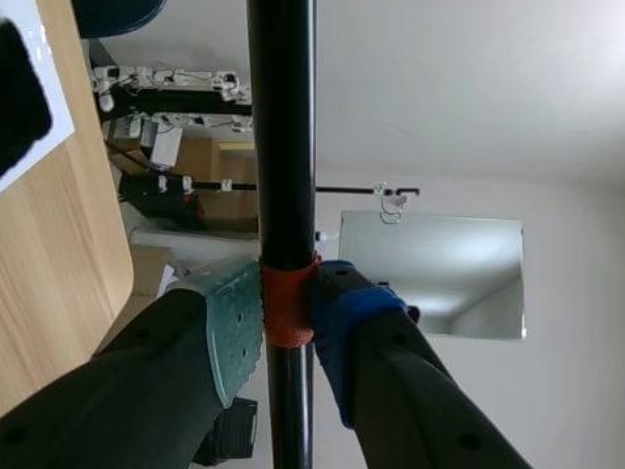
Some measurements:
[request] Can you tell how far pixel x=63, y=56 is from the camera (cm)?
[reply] ~53.6 cm
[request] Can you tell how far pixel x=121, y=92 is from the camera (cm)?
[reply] ~191.8 cm
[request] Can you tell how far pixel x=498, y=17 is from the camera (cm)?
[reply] ~156.8 cm
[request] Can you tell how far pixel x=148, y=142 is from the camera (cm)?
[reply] ~213.7 cm
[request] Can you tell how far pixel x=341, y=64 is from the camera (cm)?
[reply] ~187.3 cm
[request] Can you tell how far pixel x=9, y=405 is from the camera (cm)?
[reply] ~46.6 cm
